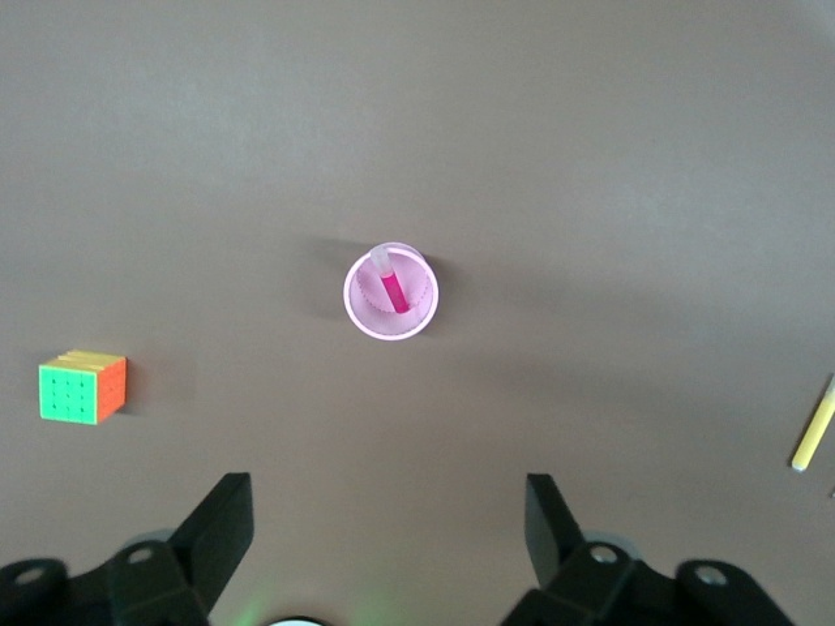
How far in front of the tool tip does the pink marker sit along the approach axis, ignoring sideways offset?
a: 0.47 metres b: 0.31 metres
b
Follow the gripper's pointing line: does it get within 0.03 metres of the pink cup?
a: No b: Yes
a
Does the pink marker appear on the right-hand side relative to the gripper?
a: Yes b: No
b
Question for the scene: gripper goes 0.3 metres ahead in its facing direction — is the pink cup still beyond it?
a: Yes b: No
a
In the tool frame, what's the up-or-down component of the offset to the pink marker from the tool axis?
a: up: 0.09 metres b: down: 0.09 metres
a
